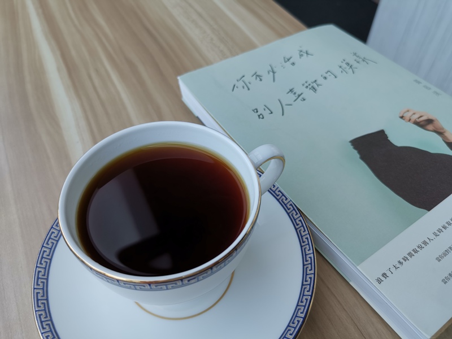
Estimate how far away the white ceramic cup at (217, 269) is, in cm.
15.5
